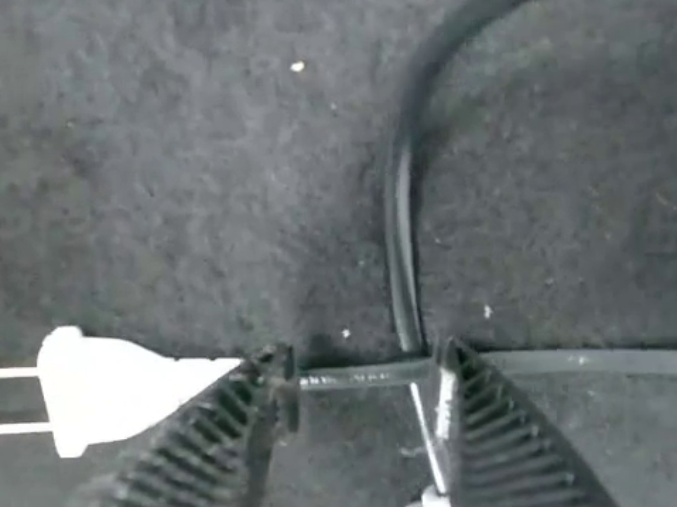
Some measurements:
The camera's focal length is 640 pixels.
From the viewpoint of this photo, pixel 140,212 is 119 mm away.
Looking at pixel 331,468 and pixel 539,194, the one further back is pixel 331,468.
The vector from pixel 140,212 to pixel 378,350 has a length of 53 mm.
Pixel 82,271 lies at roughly 125 mm from the camera.
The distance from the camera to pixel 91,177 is 117 mm.
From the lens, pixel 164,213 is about 119 mm away.
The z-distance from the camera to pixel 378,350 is 128 mm.
